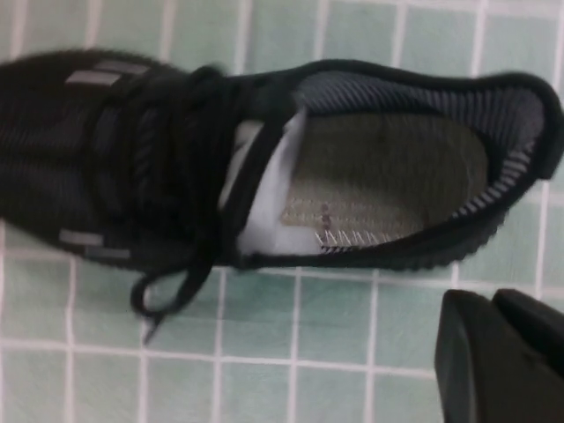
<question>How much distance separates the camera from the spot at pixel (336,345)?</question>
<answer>28.4 centimeters.</answer>
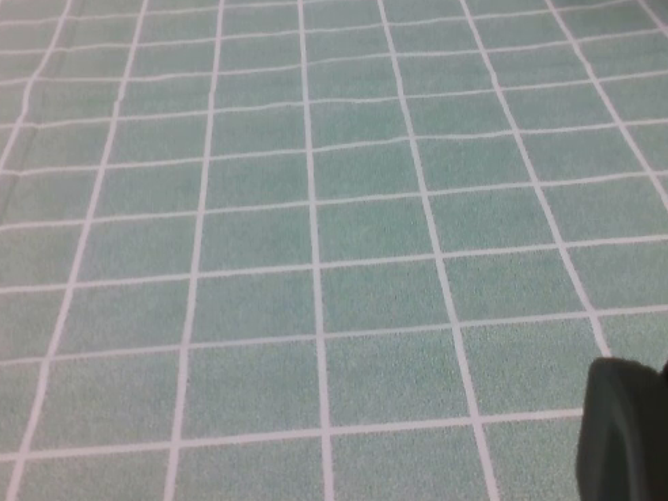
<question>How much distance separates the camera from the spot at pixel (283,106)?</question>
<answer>42.8 centimeters.</answer>
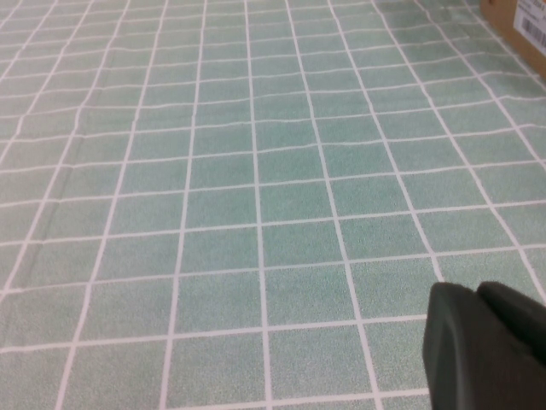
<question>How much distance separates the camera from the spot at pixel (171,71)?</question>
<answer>51.1 centimeters.</answer>
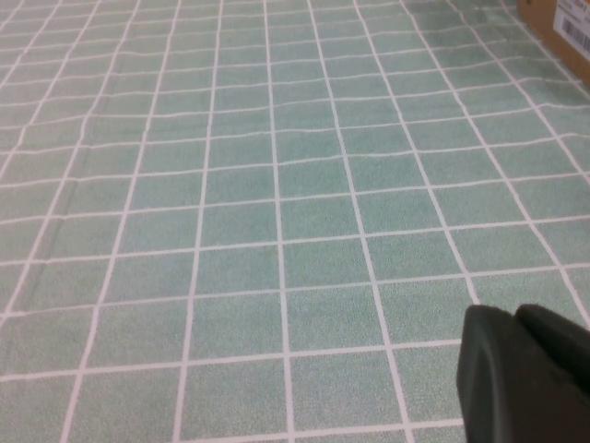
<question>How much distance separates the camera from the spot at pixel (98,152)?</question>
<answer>42.4 centimeters.</answer>
